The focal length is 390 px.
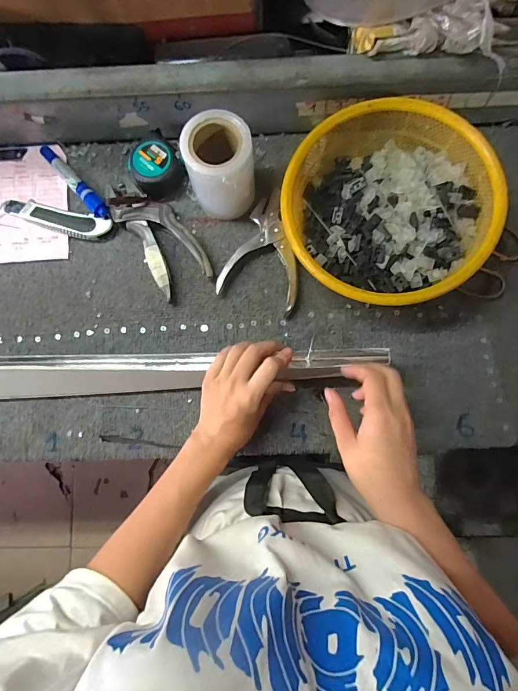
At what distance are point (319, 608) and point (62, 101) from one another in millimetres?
555

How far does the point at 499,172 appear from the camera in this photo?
1.342 feet

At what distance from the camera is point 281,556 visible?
0.277 metres

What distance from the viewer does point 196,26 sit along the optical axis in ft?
1.540

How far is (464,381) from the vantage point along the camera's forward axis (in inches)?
18.44

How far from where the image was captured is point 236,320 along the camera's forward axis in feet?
1.588

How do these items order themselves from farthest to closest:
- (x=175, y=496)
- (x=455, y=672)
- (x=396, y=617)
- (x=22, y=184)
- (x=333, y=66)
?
(x=22, y=184), (x=333, y=66), (x=175, y=496), (x=396, y=617), (x=455, y=672)

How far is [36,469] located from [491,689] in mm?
1465

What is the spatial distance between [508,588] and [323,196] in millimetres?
1426

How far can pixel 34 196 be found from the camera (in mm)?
504

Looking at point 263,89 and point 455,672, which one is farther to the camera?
point 263,89

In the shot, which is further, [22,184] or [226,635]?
[22,184]

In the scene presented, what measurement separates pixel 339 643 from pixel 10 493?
146.1cm

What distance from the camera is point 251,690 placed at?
18.4cm

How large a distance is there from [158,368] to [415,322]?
316 mm

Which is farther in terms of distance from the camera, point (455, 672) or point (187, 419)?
point (187, 419)

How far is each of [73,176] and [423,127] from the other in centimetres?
43.1

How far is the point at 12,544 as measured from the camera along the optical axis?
1314 millimetres

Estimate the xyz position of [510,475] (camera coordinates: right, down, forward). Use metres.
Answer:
(0.842, 0.433, 1.290)

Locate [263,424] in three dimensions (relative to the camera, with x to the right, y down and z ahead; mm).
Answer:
(6, 96, 466)

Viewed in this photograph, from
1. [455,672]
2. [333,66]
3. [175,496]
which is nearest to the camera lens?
[455,672]

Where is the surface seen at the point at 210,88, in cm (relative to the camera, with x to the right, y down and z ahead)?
(-5.6, -29.5, 44.4)

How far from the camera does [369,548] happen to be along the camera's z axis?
0.295m
